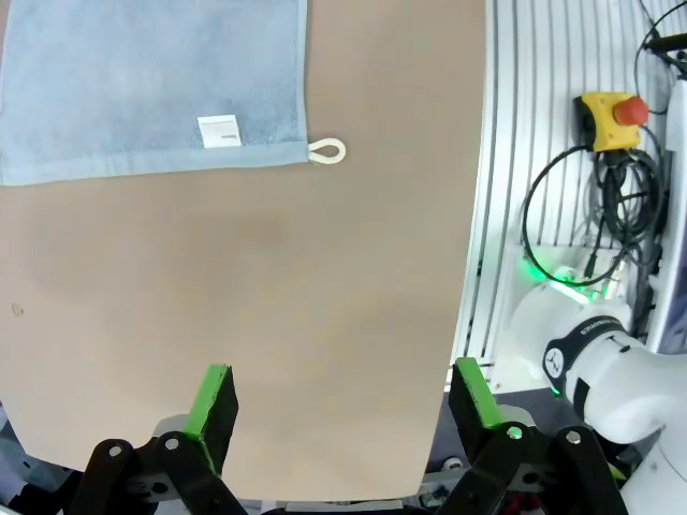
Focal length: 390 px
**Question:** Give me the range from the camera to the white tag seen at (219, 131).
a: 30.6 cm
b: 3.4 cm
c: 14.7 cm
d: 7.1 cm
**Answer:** a

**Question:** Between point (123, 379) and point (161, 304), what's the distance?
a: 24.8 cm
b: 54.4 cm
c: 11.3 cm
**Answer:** c

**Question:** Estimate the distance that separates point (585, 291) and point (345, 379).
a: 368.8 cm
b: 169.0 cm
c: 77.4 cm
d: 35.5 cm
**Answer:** d

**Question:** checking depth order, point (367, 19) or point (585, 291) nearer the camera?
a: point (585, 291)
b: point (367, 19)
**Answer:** b

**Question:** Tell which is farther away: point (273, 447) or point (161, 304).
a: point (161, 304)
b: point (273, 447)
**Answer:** b

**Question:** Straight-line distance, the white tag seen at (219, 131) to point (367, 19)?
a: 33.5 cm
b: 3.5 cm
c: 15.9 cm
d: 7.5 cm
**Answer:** c

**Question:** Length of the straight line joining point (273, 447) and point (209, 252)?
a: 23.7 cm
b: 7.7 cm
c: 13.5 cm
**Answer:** a

